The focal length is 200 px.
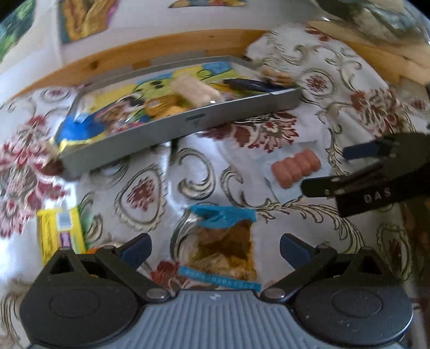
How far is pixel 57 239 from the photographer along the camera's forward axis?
0.146m

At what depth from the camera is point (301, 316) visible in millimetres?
43

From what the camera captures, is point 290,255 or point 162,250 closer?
point 290,255

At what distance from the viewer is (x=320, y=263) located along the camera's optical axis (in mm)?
72

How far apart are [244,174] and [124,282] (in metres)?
0.178

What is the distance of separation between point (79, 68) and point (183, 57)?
24.9cm

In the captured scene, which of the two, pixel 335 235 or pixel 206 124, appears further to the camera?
pixel 206 124

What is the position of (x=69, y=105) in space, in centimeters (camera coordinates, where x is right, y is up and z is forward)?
(-25.8, 12.9, 27.6)

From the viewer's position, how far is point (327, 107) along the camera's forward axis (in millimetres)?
292

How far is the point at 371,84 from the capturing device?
0.232 metres

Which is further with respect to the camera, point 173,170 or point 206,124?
point 206,124

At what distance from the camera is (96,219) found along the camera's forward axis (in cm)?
18.3

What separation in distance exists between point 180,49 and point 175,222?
1.369 ft

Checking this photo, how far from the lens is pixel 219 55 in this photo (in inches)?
17.82

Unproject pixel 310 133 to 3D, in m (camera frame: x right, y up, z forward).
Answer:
(0.131, 0.058, 0.251)

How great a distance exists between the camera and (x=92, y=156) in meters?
0.200

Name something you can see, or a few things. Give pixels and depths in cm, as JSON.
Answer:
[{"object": "yellow bar", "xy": [60, 230], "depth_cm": 15.4}, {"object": "blue-topped snack bag", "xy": [224, 241], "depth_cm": 16.8}]

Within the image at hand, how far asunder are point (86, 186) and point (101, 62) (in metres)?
0.306
